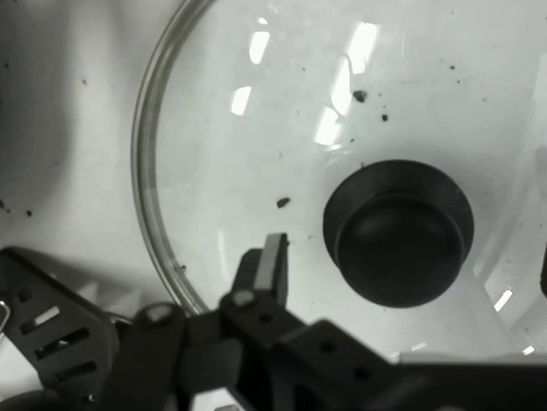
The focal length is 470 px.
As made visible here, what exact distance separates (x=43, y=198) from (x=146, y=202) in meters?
0.059

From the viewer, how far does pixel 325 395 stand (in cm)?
8.4

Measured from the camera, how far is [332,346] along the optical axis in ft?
0.300

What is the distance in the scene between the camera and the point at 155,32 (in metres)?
0.214

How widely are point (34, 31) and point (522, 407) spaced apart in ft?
0.792

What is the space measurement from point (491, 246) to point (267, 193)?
4.38 inches

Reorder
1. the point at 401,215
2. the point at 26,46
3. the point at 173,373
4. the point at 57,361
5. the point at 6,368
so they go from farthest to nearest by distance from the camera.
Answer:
the point at 6,368, the point at 57,361, the point at 26,46, the point at 401,215, the point at 173,373

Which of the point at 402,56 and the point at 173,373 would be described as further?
the point at 402,56

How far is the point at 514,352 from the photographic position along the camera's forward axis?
0.234 metres

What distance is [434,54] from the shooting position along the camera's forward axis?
0.187 m

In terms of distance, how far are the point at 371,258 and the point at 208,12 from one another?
0.408 ft

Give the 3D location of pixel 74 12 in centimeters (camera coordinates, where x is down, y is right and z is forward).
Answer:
(-8.6, -8.7, 21.9)

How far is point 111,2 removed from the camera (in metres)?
0.213

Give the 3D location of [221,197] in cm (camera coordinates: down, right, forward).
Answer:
(-0.4, -2.5, 23.7)

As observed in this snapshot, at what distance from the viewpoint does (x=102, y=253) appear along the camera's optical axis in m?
0.269

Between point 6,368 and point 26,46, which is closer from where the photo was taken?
point 26,46

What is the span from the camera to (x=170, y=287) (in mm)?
257

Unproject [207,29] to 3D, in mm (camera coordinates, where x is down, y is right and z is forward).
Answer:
(-76, -28, 206)

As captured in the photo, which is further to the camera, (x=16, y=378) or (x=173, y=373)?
(x=16, y=378)

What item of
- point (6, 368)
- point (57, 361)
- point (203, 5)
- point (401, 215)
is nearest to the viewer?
point (401, 215)

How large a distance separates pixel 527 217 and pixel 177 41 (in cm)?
17.7

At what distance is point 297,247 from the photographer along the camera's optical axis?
0.781ft

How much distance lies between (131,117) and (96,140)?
0.024 m
